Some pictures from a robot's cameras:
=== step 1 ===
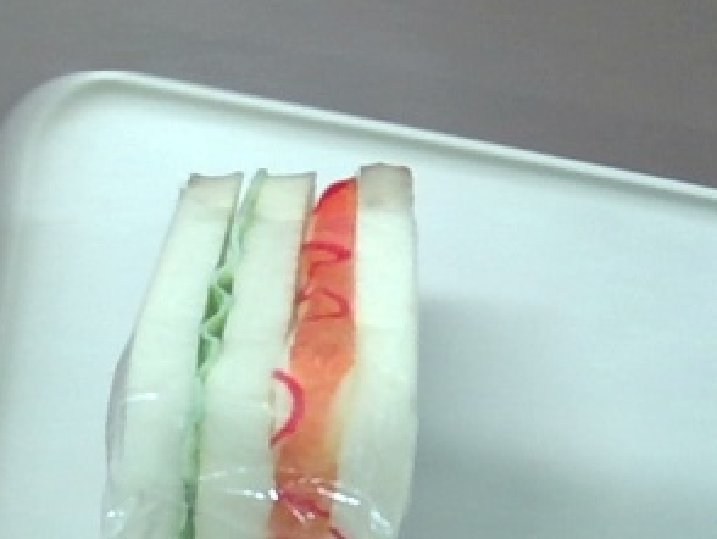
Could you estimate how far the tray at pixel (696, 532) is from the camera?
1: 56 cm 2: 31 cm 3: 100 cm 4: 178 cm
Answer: 2
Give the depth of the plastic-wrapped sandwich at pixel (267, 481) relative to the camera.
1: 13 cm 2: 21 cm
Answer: 1
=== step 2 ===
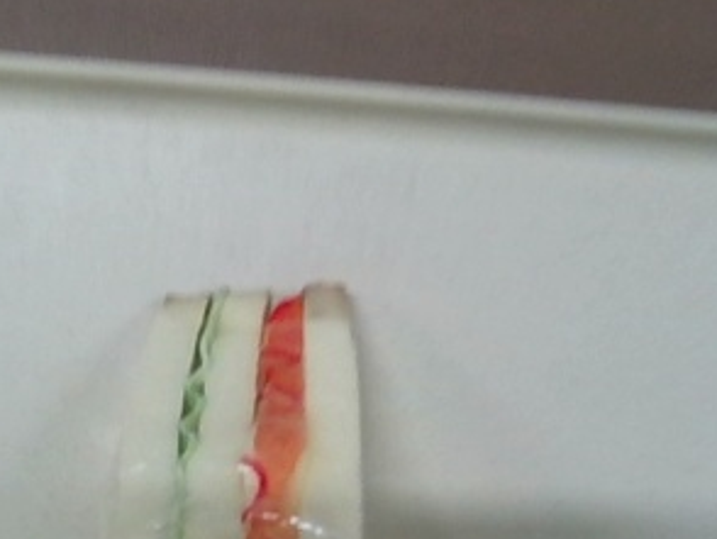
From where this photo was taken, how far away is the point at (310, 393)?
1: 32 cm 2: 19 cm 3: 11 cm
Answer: 2
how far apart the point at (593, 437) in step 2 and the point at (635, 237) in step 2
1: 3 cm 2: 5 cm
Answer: 2
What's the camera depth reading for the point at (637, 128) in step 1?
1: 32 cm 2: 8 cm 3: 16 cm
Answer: 1
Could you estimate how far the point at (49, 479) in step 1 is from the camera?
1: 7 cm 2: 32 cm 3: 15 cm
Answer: 2
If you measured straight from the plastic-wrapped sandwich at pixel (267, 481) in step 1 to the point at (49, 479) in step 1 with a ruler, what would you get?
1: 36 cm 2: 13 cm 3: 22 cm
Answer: 3
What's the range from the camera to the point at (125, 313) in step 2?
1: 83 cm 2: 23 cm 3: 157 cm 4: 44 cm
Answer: 2
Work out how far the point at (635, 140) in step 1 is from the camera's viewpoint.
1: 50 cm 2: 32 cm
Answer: 2
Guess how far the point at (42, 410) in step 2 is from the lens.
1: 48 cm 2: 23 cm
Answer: 2
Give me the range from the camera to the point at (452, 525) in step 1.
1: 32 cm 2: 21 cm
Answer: 1
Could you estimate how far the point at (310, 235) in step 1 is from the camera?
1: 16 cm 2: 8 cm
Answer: 1
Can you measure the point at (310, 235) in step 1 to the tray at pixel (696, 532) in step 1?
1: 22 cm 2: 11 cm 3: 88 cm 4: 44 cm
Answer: 1
